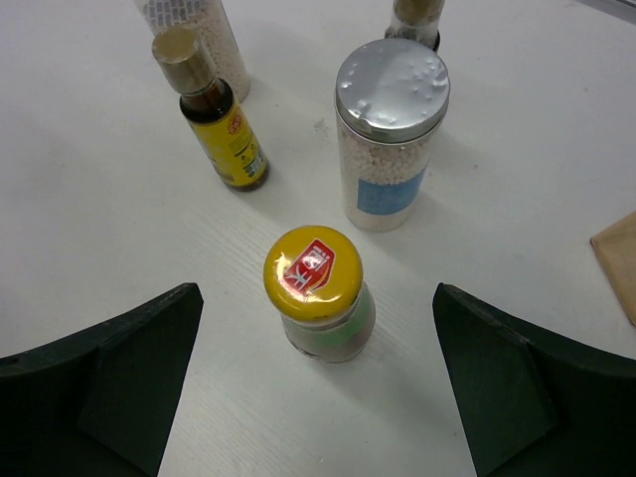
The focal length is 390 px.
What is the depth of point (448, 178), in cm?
33.3
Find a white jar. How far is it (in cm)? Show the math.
Position in the image: (394, 83)
Edges: (338, 135), (432, 135)
Apparent span = 432 - 338 = 94 px
Real span ~ 5.0 cm
Distance = focal length * real span / apparent span = 390 * 5.0 / 94 = 20.7 cm
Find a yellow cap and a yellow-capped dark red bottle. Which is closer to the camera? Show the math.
Yellow cap: pixel (312, 272), depth ~ 12.6 cm
Yellow-capped dark red bottle: pixel (211, 108), depth ~ 24.7 cm
Depths: 12.6 < 24.7
Closer to the camera: yellow cap
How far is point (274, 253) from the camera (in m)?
0.13
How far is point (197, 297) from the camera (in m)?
0.15
